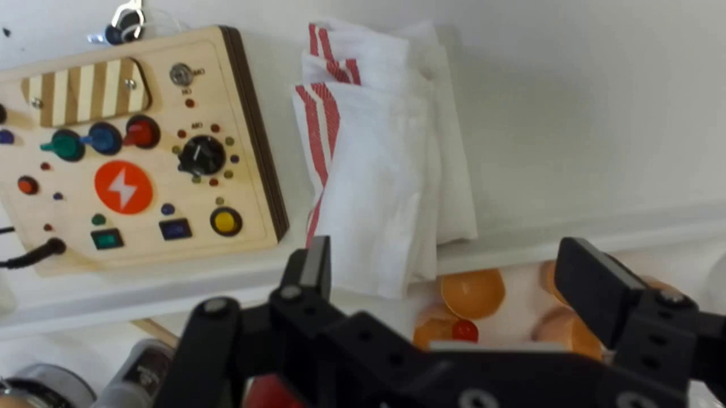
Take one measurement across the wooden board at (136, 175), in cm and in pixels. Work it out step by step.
Actual size ≈ 14.6 cm
Endpoints: (111, 48), (154, 261)
Size in pixels = √((154 − 111)² + (261 − 48)²) = 217 px
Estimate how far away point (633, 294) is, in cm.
12.3
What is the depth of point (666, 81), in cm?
25.9
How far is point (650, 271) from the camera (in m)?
0.303
